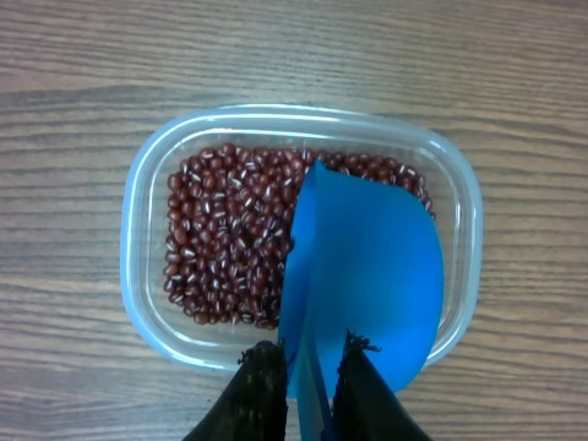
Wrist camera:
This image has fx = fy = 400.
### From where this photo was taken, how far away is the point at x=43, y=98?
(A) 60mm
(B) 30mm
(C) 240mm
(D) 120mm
C

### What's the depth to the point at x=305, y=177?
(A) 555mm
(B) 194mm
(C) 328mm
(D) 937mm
B

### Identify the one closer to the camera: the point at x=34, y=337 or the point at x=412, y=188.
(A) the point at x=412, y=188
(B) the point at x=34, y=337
A

